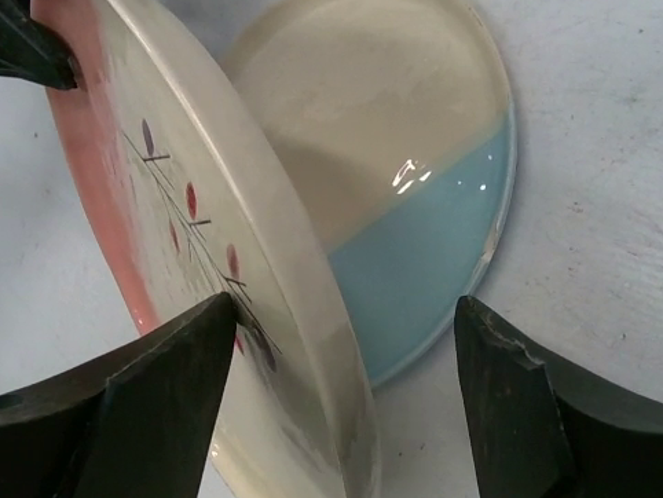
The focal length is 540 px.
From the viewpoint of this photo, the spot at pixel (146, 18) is 12 centimeters away.
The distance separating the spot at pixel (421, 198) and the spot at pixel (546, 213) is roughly 5 centimeters.
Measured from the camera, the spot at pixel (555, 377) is 9 centimeters away.
